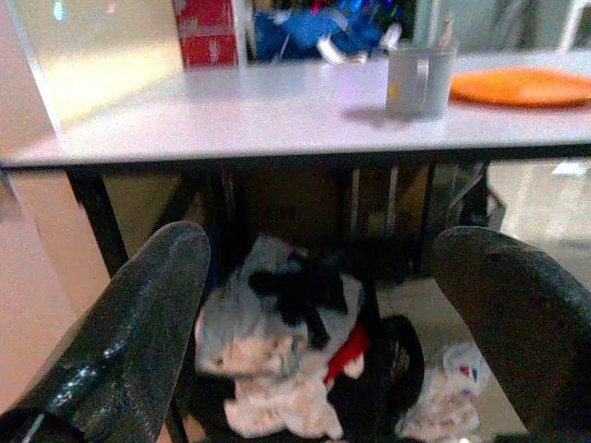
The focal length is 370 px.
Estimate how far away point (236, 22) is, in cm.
95.1
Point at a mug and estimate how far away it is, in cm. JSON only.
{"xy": [420, 78], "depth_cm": 42.9}
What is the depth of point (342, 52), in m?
1.073
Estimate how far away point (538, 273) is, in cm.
7.0
